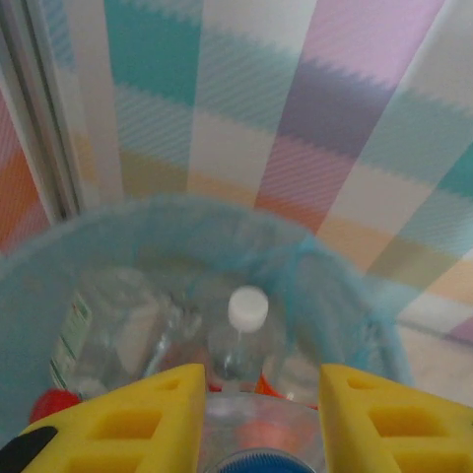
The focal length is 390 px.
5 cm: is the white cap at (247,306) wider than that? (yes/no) No
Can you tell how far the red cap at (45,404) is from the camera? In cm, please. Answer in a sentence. Looking through the camera, the red cap at (45,404) is about 24.9 cm away.
